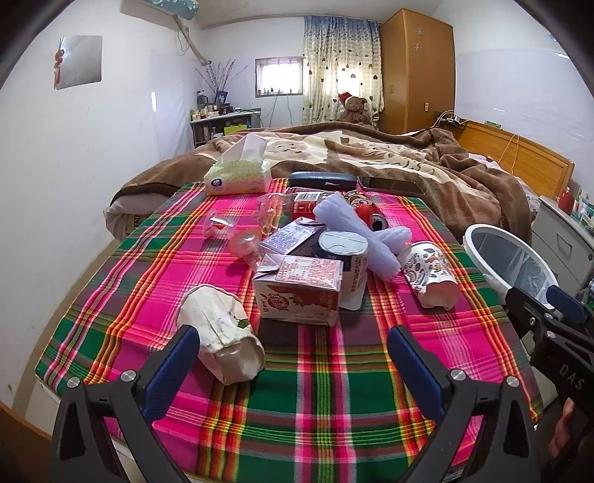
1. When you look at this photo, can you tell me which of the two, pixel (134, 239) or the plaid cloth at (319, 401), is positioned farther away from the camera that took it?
The more distant is pixel (134, 239).
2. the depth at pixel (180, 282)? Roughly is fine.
Somewhere near 25 cm.
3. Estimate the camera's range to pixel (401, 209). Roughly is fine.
About 40 cm.
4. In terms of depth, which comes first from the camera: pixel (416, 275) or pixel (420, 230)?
Pixel (416, 275) is closer.
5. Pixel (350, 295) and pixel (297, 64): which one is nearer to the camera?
Should be pixel (350, 295).
